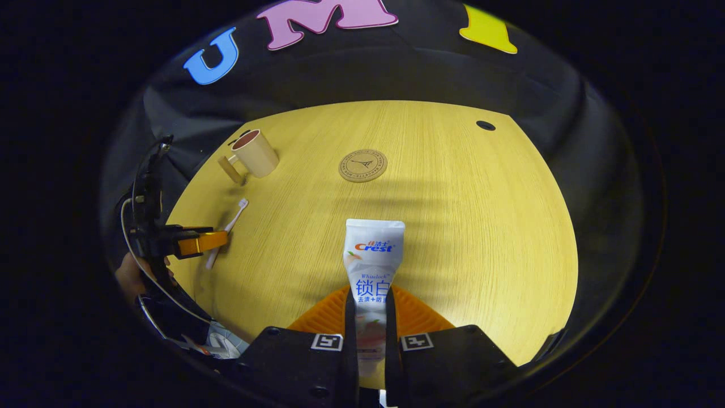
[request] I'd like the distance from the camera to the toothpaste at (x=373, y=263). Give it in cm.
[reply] Roughly 13.3 cm.
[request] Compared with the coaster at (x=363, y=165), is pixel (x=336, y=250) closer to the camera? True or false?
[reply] true
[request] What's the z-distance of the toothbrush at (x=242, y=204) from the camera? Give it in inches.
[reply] The depth is 13.3 in.
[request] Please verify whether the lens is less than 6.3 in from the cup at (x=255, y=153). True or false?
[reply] false
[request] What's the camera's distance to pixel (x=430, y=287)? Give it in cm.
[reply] Around 20.3 cm.
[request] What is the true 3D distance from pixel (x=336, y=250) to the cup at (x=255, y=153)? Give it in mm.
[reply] It's about 295 mm.
